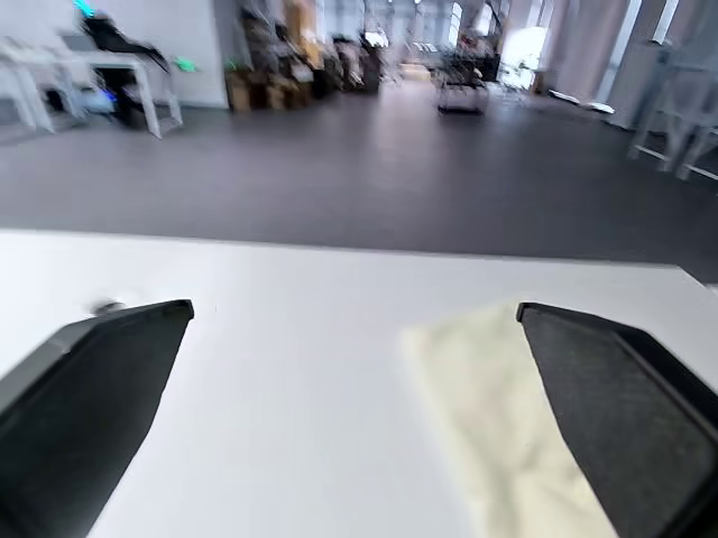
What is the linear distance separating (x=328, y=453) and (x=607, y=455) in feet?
0.651

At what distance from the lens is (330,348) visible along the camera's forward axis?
1.032 ft

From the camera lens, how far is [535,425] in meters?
0.259

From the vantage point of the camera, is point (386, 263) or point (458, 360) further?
point (386, 263)

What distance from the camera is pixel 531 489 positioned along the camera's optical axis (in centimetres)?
22.0

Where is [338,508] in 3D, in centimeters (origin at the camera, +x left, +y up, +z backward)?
(1.2, -13.3, -20.5)

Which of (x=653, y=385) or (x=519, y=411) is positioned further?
(x=519, y=411)

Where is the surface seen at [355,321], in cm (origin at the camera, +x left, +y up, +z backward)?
(0.3, -3.4, -34.8)

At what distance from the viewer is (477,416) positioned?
263mm

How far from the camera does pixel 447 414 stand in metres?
0.264

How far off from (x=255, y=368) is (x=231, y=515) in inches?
4.45

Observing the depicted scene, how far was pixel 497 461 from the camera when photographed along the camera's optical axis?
23.5 centimetres

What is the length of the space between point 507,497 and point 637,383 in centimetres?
20.0

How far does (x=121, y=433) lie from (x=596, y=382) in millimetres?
96

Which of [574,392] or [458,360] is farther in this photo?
[458,360]

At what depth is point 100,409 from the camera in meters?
0.062

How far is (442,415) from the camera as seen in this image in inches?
10.33

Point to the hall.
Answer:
(522,45)
